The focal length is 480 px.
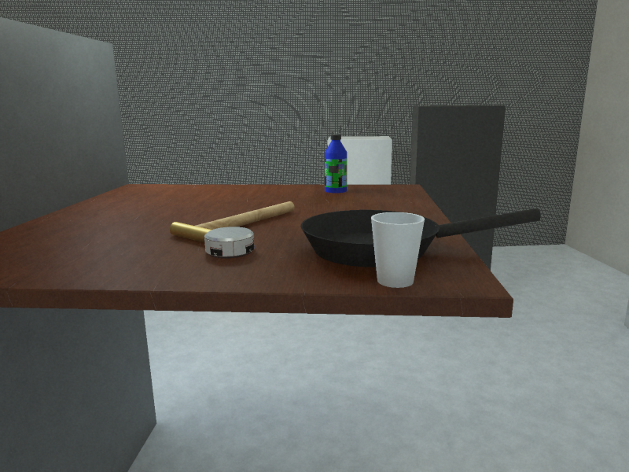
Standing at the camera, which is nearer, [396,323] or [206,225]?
[206,225]

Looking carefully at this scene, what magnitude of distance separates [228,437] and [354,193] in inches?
40.37

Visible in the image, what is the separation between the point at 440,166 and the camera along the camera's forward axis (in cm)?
275.3

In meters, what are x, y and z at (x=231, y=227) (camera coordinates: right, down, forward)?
(-0.150, -0.015, 0.874)

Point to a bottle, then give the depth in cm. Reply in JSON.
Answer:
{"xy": [336, 166], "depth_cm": 135.9}

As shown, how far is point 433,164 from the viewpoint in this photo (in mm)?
2753

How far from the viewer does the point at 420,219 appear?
68.4 centimetres

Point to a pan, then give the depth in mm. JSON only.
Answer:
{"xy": [362, 232], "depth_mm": 945}

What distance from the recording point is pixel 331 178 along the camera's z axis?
4.499 ft

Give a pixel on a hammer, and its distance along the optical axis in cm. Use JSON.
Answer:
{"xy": [228, 222], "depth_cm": 98.0}

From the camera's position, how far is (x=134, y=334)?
5.371 feet

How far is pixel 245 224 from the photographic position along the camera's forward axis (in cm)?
103.0

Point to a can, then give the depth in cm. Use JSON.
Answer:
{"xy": [229, 242], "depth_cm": 80.4}

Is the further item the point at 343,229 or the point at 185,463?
the point at 185,463

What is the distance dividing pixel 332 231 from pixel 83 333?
824mm

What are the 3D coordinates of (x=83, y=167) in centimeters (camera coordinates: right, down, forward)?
(-63.0, -18.6, 131.4)

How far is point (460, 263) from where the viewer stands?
77.4cm

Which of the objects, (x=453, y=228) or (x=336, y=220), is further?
(x=336, y=220)

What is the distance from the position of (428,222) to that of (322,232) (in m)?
0.196

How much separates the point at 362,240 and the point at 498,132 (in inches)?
82.58

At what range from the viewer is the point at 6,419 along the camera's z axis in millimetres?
1026
